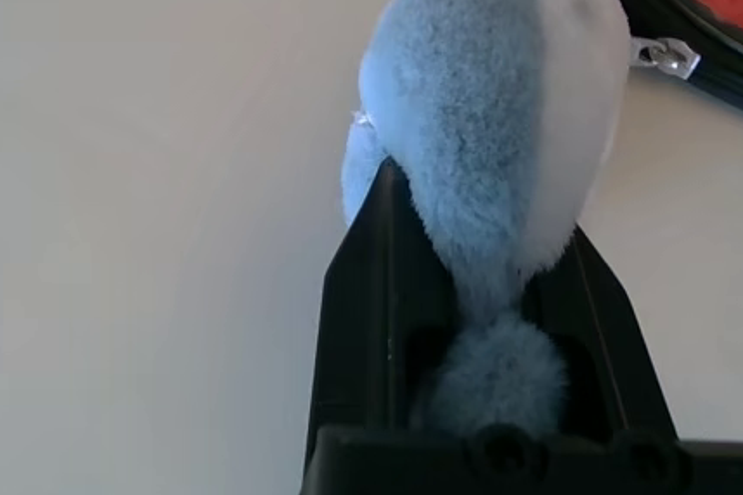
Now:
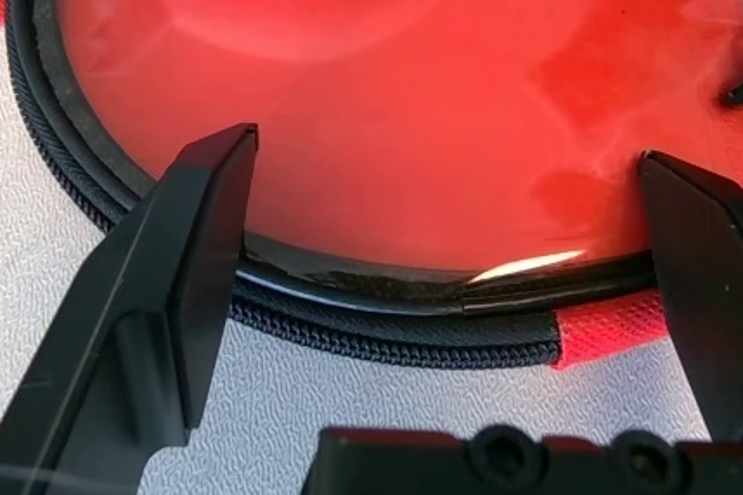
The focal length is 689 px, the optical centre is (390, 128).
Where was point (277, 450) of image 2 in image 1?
[677, 164]
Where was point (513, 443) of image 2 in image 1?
on the gripper
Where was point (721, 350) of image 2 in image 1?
on the gripper
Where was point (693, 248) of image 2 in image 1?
on the gripper
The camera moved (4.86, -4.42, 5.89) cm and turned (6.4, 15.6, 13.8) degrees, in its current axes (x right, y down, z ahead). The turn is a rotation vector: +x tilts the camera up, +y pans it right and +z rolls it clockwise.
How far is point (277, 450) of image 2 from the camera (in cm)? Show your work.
Same point in image 1: (677, 164)
Lens distortion: small
With the camera's turn undone = (677, 164) rotated by (-6.4, -15.6, -13.8) degrees = (487, 193)
Shift in y = 193 - 450 = -257 px
Pixels from centre = 193 - 128 = 65 px
Depth = (focal length · move down - pixels from centre · move ahead) / shift = (689 · (-4.42) - 65 · 5.89) / (-257) = (-3045.38 - 382.85) / (-257) = -3428.23 / (-257) = 13.3 cm
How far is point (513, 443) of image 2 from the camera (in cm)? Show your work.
Same point in image 1: it moves with the camera, so can't triangulate
Depth ≈ 6.0 cm
